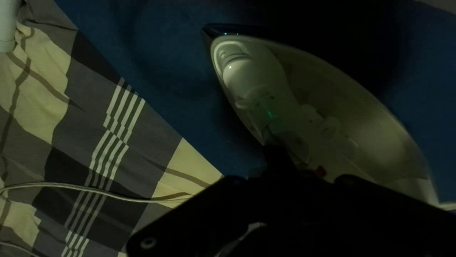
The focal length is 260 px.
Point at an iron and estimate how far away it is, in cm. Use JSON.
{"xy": [320, 103], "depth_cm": 23.6}
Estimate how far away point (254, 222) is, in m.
0.129
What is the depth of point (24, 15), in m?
0.321
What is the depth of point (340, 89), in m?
0.229
